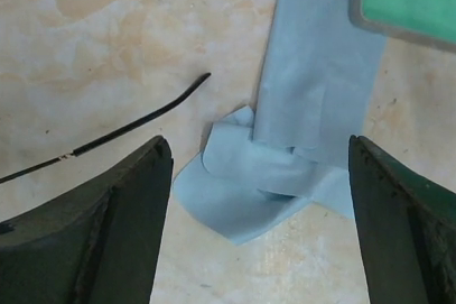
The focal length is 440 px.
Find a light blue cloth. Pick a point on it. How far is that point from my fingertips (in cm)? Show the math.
Where the fingertips would meet: at (260, 148), depth: about 14.9 cm
Light blue cloth: at (266, 166), depth: about 28.2 cm
Ahead = object depth - fingertip depth = 28.2 - 14.9 = 13.3 cm
Right of the fingertips: about 0.4 cm
Down from the fingertips: about 2.9 cm
Total distance = sqrt(ahead^2 + right^2 + down^2) = sqrt(13.3^2 + 0.4^2 + 2.9^2) = 13.6 cm
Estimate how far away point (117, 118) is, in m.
0.26
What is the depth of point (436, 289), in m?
0.07
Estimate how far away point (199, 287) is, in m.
0.26
